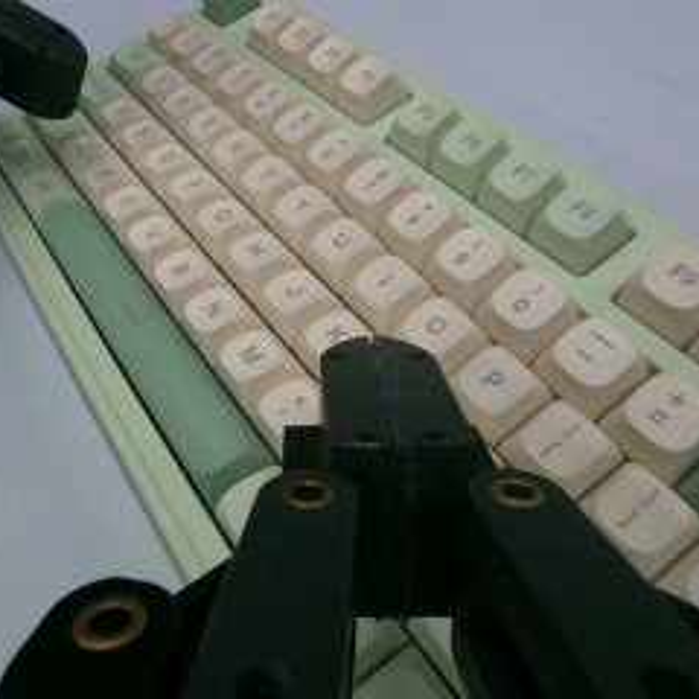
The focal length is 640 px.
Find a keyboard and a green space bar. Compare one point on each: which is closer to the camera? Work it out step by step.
Keyboard: at (272, 205), depth ~ 18.5 cm
Green space bar: at (219, 449), depth ~ 14.1 cm
Compare the depths: 14.1 < 18.5
Closer: green space bar
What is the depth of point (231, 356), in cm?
15.4
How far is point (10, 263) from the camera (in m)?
0.233
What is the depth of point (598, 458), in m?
0.123
